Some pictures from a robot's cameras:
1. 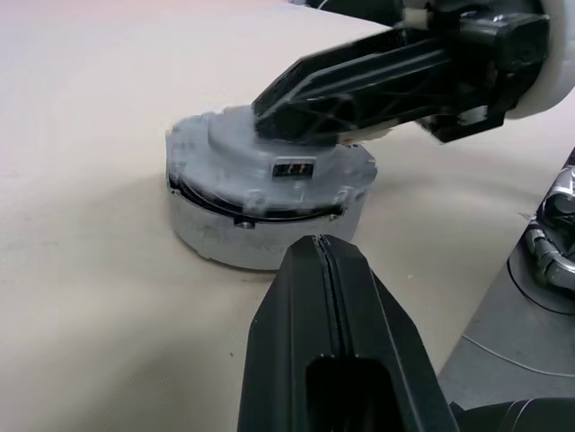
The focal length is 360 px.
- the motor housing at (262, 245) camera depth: 132mm
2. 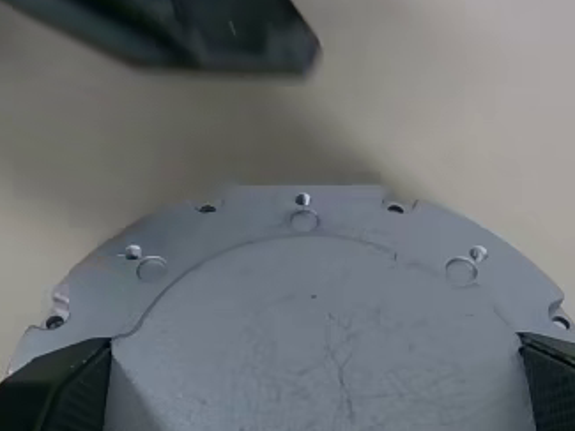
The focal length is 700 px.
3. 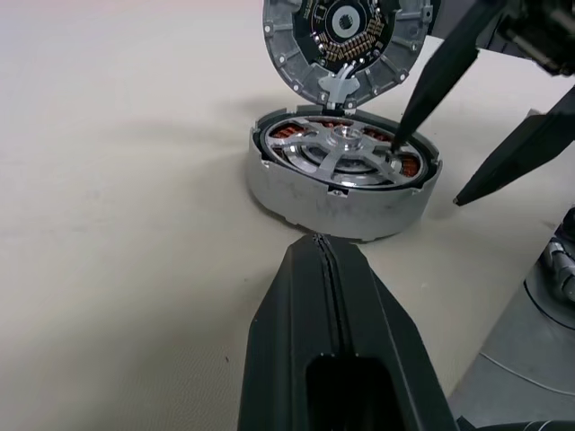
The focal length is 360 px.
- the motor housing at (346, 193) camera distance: 151mm
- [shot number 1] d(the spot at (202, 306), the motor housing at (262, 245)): 31mm
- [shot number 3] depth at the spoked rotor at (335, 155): 169mm
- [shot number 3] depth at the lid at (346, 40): 181mm
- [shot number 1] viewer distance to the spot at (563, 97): 126mm
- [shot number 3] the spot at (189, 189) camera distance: 185mm
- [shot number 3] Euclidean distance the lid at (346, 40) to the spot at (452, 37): 54mm
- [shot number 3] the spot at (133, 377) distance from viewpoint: 105mm
